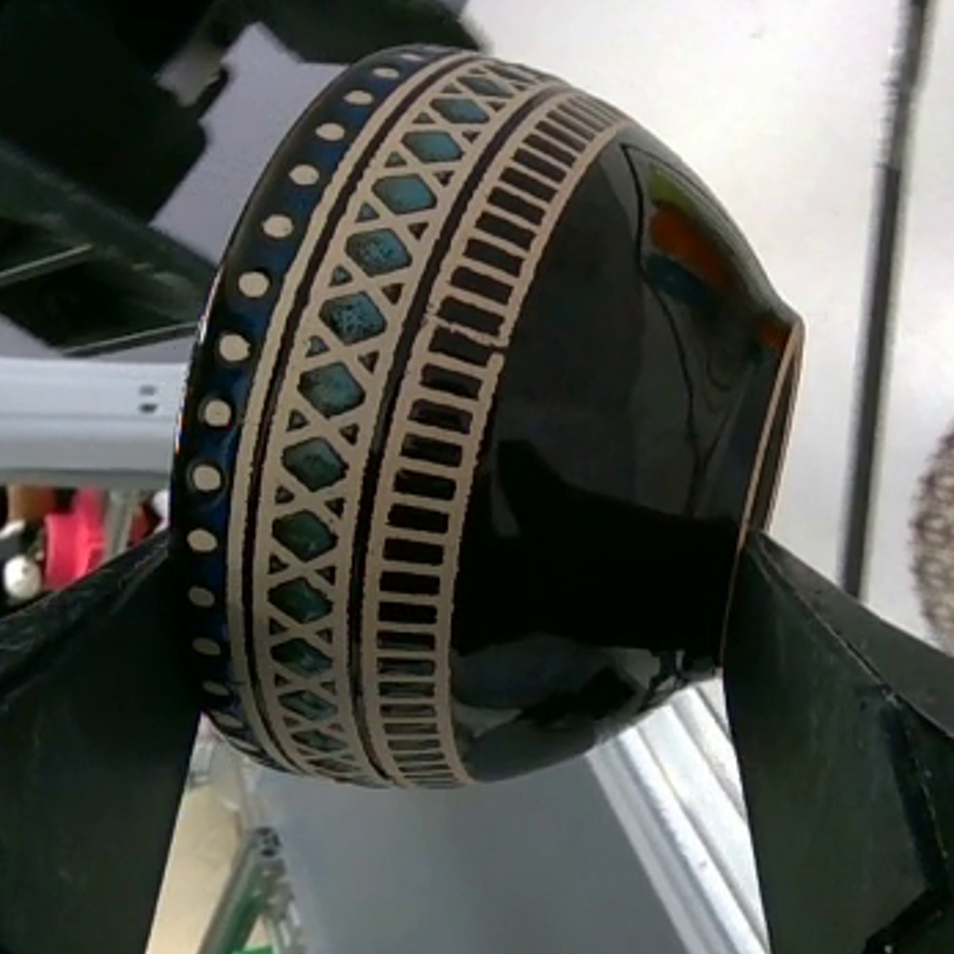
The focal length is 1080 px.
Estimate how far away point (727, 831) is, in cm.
48.3
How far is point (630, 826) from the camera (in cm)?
54.0
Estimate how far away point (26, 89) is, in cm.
21.3
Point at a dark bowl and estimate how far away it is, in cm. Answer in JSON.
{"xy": [493, 380], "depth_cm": 11.6}
